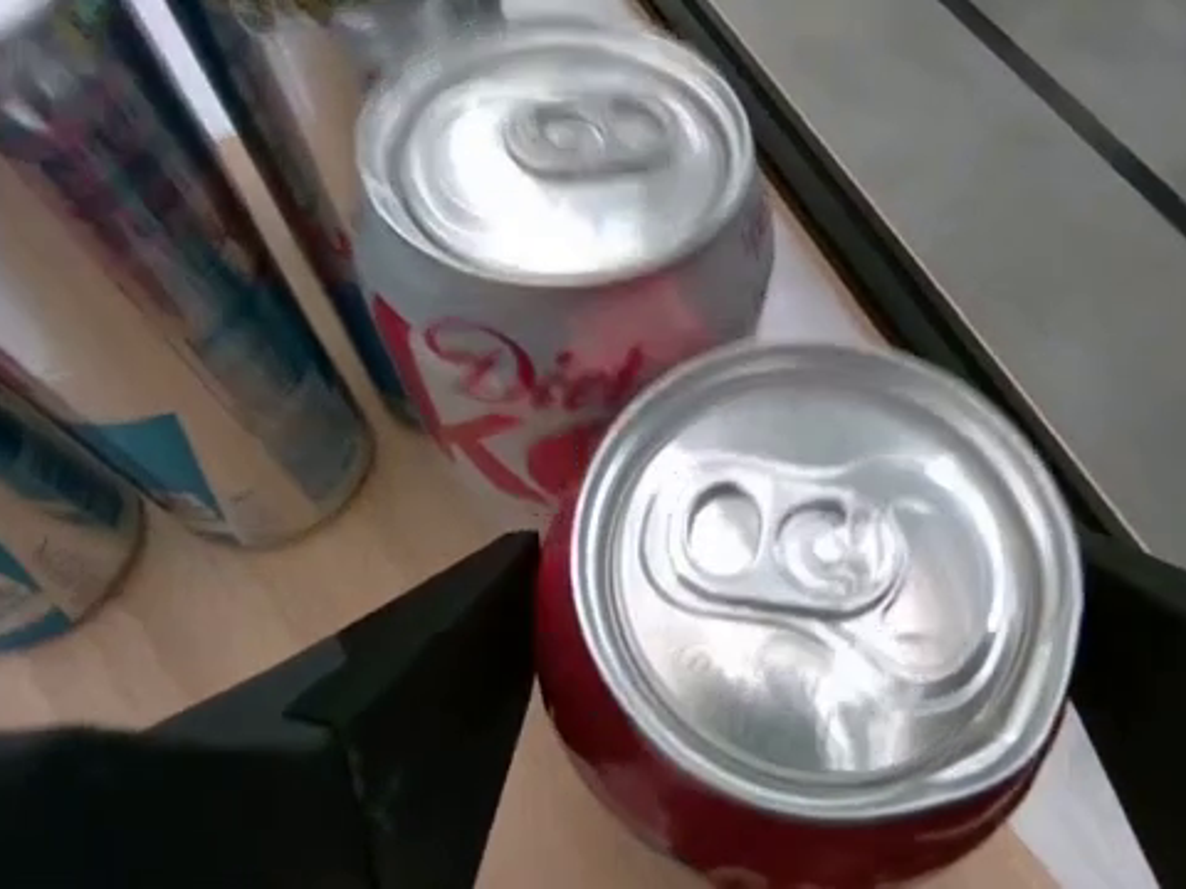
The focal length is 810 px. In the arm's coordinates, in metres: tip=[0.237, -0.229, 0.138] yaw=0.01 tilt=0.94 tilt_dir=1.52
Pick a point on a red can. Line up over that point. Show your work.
Red can: pixel (806, 581)
Spot straight below the gripper: (786, 580)
Offset right in the image ≈ -0.002 m
Offset up in the image ≈ -0.010 m
Image right, in the arm's axes = (cos(yaw), sin(yaw)) = (cos(0.01), sin(0.01)) = (1.000, 0.010)
Image up, in the arm's axes = (-sin(yaw), cos(yaw)) = (-0.010, 1.000)
Move = offset right · image right + offset up · image up = -0.002 · (1.000, 0.010) + (-0.010) · (-0.010, 1.000) = (-0.002, -0.010) m
Goal = tip + move = (0.237, -0.229) + (-0.002, -0.010) = (0.235, -0.239) m
Distance to move = √((-0.002)² + (-0.010)²) = 0.010 m
Lined up before the move (within 0.02 m)? 0.010 < 0.02, so yes
